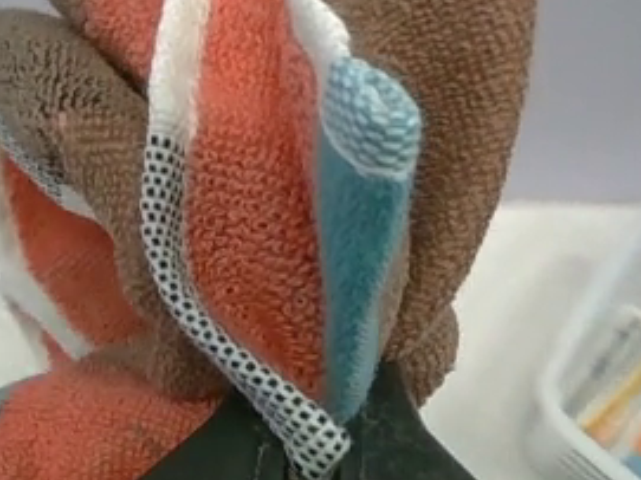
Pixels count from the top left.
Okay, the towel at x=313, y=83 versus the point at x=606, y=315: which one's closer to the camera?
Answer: the towel at x=313, y=83
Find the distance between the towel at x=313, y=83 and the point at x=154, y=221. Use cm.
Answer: 2.9 cm
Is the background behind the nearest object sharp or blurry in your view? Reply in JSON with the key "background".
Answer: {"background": "blurry"}
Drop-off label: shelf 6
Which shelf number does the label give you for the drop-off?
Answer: Shelf 6
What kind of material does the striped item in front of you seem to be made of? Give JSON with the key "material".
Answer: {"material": "terry cloth"}
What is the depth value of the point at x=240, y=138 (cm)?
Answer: 12.0 cm
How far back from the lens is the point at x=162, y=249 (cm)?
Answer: 12.2 cm
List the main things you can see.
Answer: Striped cloth, white surface, whitish container, dark gripper tips
